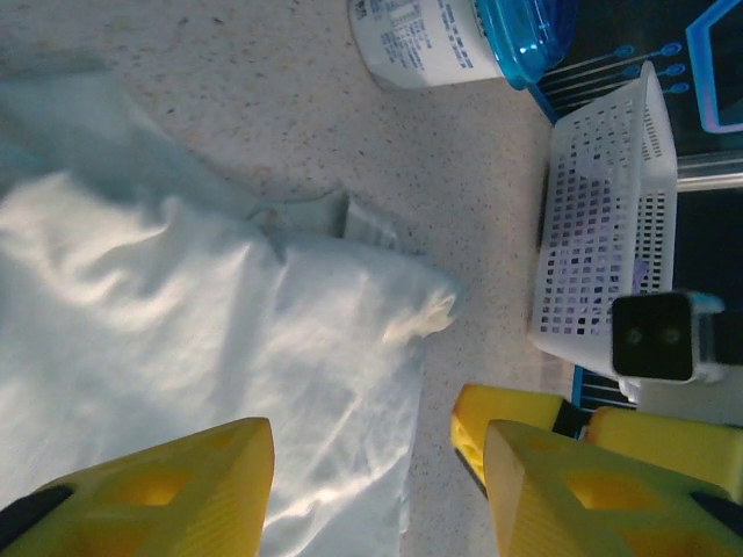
Q: Along the horizontal axis, does the folded white t-shirt at <174, 349> sit right of the gripper? Return a boolean.
A: false
Q: Which is positioned closer to the gripper's fingertips, the white lattice basket at <603, 221> or the blue-lidded cup at <453, 42>?
A: blue-lidded cup
Q: Considering only the image's vertical axis, to reach the folded white t-shirt at <174, 349>, which way does the blue-lidded cup at <453, 42> need to move?
A: down
